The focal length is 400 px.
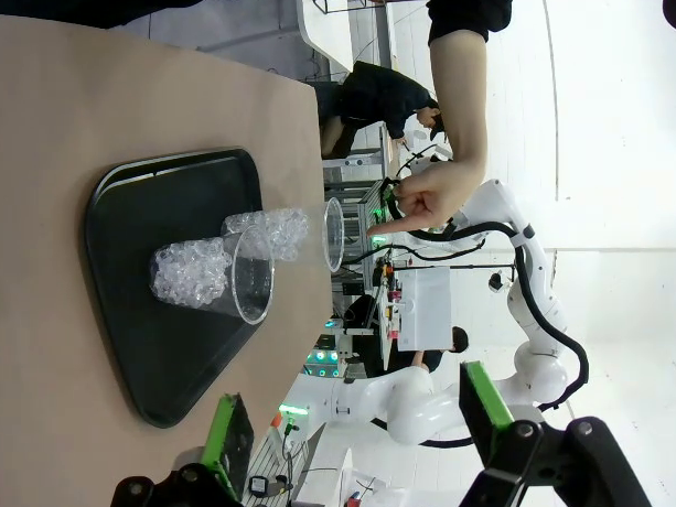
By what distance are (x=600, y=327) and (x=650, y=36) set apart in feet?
10.70

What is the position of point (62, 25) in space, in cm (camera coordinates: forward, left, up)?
(22.7, 22.2, 18.8)

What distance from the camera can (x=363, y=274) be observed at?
268.7 cm

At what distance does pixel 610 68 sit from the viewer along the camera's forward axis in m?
2.99

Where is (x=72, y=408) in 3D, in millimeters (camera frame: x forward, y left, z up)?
(261, 223, -124)

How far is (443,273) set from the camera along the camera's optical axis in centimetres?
284.8

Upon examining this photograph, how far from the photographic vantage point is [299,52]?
322.7 centimetres

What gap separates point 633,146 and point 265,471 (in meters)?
4.20

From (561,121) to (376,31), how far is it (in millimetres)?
2033

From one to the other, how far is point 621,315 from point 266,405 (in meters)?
4.40

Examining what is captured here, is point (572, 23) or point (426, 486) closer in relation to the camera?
point (426, 486)

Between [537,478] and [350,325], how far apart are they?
2.88 m

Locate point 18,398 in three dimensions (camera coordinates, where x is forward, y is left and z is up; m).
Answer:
(0.209, 0.236, -0.100)

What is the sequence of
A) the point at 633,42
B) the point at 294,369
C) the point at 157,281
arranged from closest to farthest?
the point at 157,281 → the point at 294,369 → the point at 633,42

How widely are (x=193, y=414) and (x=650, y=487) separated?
332.9cm

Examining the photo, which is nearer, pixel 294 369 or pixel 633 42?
pixel 294 369

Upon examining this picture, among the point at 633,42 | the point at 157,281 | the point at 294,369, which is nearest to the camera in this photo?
the point at 157,281

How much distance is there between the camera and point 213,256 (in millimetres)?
350

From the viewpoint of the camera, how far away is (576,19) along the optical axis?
2.96 m

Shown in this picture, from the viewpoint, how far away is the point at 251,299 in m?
0.40

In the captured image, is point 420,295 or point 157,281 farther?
point 420,295

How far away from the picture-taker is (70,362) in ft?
0.87

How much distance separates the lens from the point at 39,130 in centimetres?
23.1
